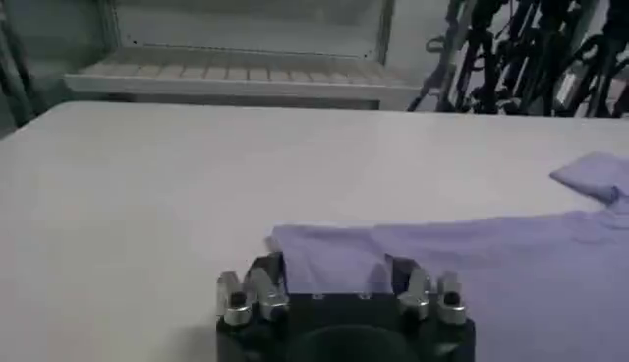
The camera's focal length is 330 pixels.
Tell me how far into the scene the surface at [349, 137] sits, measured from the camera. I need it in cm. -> 43.7 cm
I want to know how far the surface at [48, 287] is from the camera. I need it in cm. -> 20.1 cm
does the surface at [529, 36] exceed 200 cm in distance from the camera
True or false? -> False
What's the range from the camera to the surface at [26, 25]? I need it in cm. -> 65.6 cm
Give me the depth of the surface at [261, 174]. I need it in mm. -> 337 mm
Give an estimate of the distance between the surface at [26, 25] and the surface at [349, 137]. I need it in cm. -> 71.9 cm
